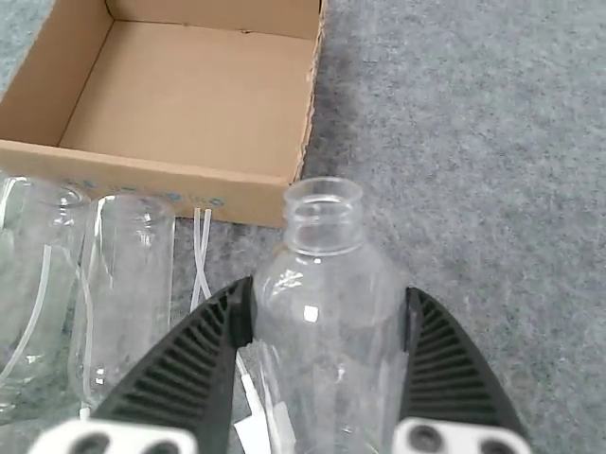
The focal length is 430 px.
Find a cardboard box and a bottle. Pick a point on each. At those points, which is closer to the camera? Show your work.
Cardboard box: pixel (175, 99), depth ≈ 28.6 cm
Bottle: pixel (329, 322), depth ≈ 12.2 cm
Depths: 12.2 < 28.6
Closer: bottle
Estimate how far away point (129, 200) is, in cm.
24.2
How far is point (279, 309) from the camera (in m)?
0.123
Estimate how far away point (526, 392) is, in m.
0.213
